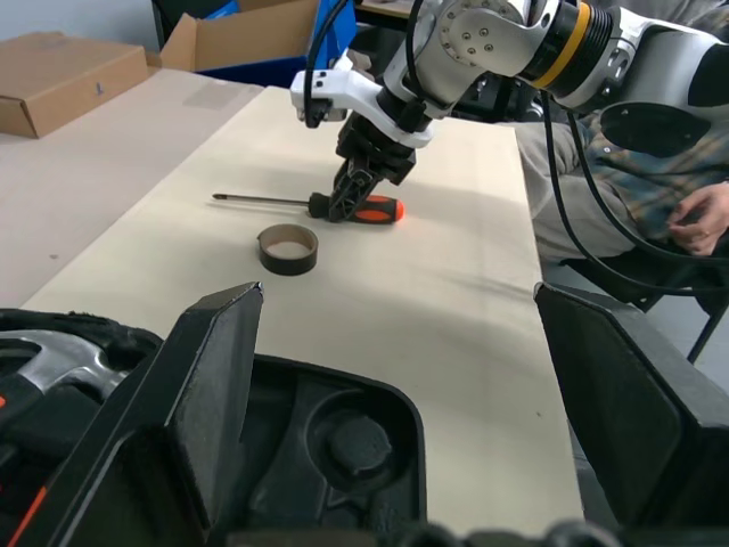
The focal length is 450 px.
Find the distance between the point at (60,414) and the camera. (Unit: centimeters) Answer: 22.7 cm
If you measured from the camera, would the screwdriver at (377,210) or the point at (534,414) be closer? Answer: The point at (534,414)
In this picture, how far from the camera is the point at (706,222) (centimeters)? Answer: 75.7 cm
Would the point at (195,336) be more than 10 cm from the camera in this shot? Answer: Nope
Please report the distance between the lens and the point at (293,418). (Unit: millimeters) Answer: 242 mm
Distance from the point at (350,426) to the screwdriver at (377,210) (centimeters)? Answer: 23.5 cm
